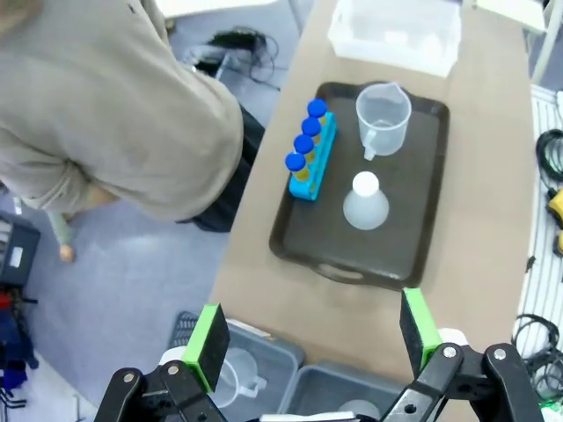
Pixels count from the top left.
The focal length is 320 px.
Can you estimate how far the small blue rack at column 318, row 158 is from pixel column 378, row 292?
269mm

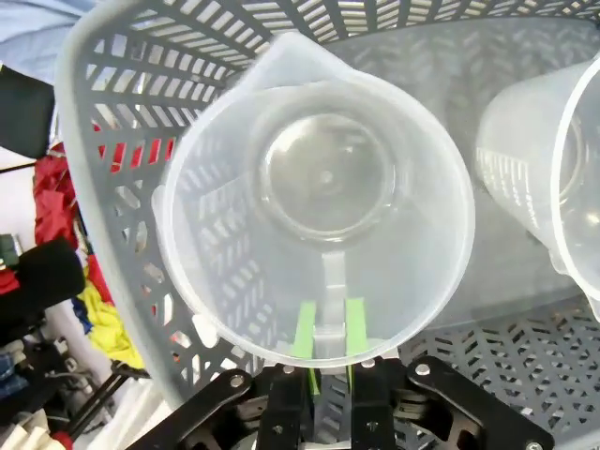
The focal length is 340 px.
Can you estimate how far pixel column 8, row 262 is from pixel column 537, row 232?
1011mm

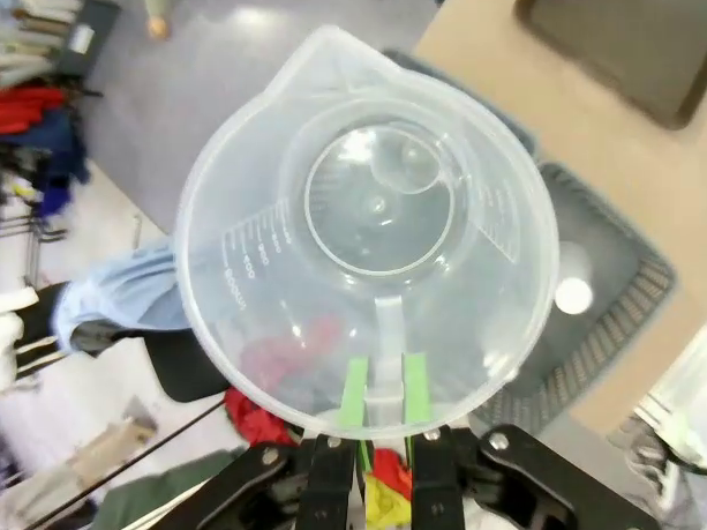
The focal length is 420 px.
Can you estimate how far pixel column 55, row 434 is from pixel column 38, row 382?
600mm

